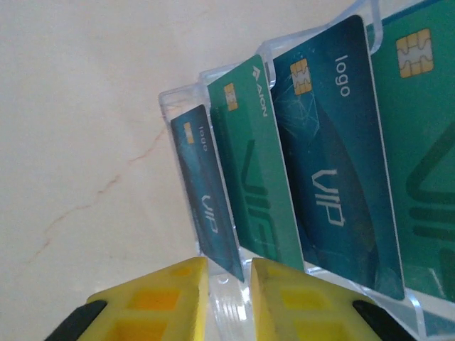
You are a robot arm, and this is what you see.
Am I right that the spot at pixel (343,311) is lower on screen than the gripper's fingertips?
Yes.
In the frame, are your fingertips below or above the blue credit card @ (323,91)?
Below.
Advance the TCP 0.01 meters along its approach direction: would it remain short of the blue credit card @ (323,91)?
Yes.
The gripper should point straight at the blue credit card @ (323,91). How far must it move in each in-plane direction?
Right by 0.030 meters, up by 0.054 meters.
